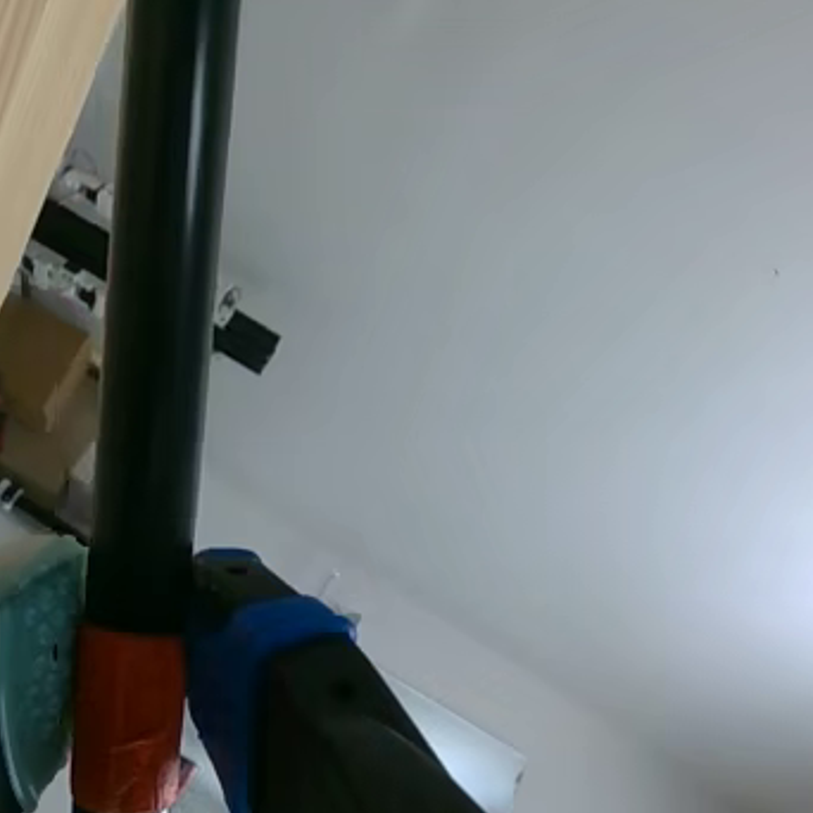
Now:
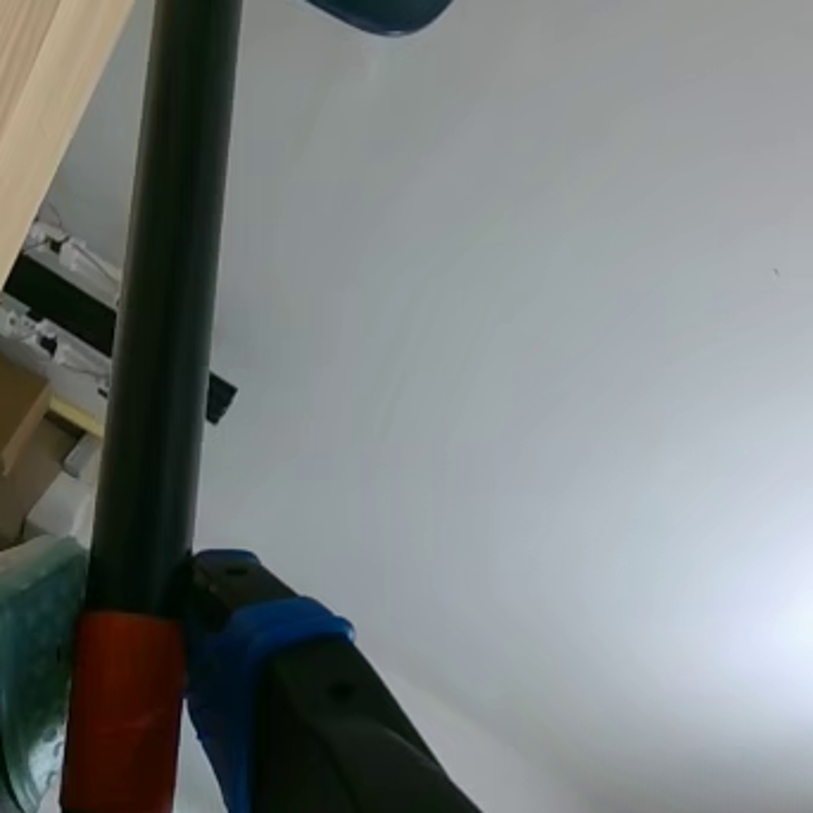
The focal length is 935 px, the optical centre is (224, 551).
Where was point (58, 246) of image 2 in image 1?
[93, 194]
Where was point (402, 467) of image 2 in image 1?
[452, 411]
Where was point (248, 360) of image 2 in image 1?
[289, 304]
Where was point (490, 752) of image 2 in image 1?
[544, 701]
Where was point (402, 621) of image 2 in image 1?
[453, 570]
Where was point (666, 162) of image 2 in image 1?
[735, 76]
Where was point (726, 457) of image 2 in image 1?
[795, 392]
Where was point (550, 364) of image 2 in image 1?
[607, 300]
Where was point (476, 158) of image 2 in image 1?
[528, 81]
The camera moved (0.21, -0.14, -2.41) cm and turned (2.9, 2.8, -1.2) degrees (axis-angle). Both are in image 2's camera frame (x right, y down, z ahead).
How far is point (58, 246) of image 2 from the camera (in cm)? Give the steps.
In image 1: (93, 194)
Lens distortion: small
With the camera's turn undone = (93, 194) rotated by (-2.9, -2.8, 1.2) degrees = (56, 242)
Parallax in y = 242 - 246 = -4 px, too small to triangulate
Estimated depth: about 162.4 cm
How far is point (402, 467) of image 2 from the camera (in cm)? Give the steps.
In image 1: (452, 411)
Lens distortion: small
With the camera's turn undone = (452, 411) rotated by (-2.9, -2.8, 1.2) degrees = (405, 465)
Parallax in x = 405 - 402 = 3 px, too small to triangulate
Estimated depth: about 179.7 cm
